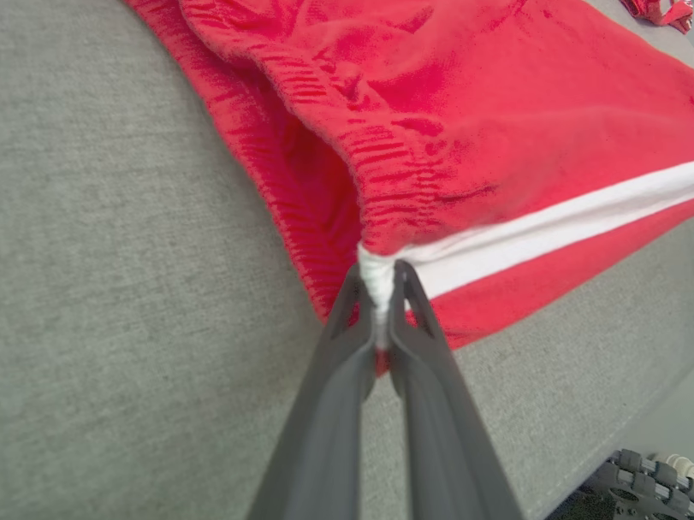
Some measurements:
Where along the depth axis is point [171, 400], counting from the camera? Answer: 4.8 inches
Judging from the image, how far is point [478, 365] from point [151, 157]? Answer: 5.3 inches
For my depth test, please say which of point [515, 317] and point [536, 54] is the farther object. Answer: point [536, 54]
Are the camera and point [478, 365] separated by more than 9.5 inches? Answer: no
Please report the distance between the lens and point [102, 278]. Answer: 4.9 inches
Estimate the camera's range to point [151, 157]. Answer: 5.5 inches
